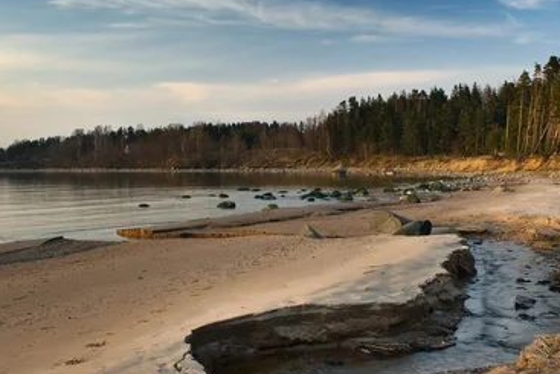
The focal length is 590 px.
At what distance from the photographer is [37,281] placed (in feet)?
44.8

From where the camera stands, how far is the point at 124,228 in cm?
2775

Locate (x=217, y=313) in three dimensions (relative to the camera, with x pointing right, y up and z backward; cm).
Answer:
(-95, -191, -874)

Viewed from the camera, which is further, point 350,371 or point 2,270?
point 2,270

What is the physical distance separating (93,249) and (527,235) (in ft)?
49.5

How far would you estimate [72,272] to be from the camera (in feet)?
49.3

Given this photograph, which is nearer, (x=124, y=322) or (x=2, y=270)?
(x=124, y=322)

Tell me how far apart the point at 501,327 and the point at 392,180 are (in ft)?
199

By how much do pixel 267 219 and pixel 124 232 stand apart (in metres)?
7.28

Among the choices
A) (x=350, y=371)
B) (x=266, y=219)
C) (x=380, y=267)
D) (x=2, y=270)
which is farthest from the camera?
(x=266, y=219)

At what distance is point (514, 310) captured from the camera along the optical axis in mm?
10699

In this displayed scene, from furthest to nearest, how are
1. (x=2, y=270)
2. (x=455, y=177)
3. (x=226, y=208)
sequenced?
(x=455, y=177) > (x=226, y=208) > (x=2, y=270)

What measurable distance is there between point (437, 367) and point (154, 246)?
13887 millimetres

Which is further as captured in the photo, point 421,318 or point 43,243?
point 43,243

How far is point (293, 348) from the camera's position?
8360 mm

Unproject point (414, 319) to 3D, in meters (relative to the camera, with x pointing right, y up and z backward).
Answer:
(2.15, -2.14, -9.40)

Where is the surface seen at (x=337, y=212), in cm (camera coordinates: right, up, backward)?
(308, -142, -3158)

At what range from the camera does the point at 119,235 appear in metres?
25.5

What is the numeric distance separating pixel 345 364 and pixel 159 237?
17.0m

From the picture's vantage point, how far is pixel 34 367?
647cm

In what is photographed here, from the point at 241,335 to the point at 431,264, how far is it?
5.58m

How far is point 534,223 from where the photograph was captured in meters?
22.1

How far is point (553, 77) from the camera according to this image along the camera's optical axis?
77.2 m
